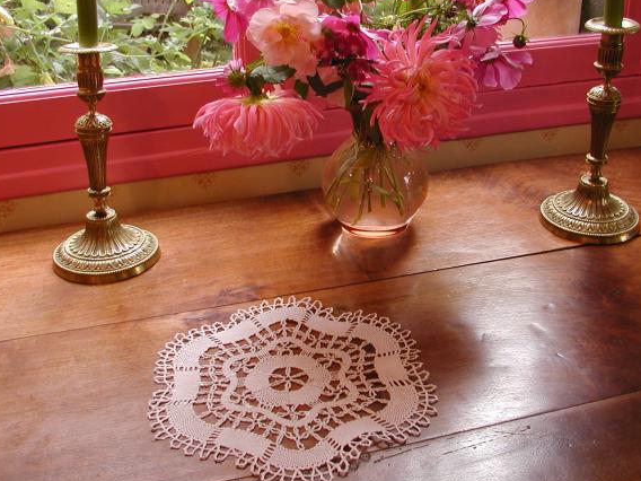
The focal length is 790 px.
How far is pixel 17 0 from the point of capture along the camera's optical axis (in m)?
1.19

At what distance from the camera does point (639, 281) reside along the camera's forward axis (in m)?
1.03

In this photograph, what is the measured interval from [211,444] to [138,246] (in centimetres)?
40

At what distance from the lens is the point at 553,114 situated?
1389 mm

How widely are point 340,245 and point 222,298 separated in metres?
0.20

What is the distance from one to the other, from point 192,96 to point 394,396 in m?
0.62

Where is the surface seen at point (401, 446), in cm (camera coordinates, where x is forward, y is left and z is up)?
(76, -8, -20)

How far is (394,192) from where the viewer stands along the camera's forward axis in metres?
1.08

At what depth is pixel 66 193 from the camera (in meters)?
1.22

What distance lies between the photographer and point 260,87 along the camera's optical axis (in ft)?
3.09

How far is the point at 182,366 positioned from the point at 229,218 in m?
0.38

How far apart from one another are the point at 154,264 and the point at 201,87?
11.8 inches

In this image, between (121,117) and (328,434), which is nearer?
(328,434)

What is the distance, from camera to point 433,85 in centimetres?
89

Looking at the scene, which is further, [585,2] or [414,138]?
[585,2]

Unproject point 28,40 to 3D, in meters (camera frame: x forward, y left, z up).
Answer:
(1.20, 0.44, 0.30)

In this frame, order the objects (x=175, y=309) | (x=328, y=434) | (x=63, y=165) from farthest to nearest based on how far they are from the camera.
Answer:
(x=63, y=165) > (x=175, y=309) > (x=328, y=434)

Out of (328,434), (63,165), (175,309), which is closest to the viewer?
(328,434)

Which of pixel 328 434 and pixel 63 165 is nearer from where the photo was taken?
pixel 328 434

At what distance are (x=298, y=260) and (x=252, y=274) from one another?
7 centimetres

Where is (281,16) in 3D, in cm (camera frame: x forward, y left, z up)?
(88, 4, 25)

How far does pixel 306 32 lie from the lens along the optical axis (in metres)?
0.88

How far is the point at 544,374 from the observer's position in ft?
2.81
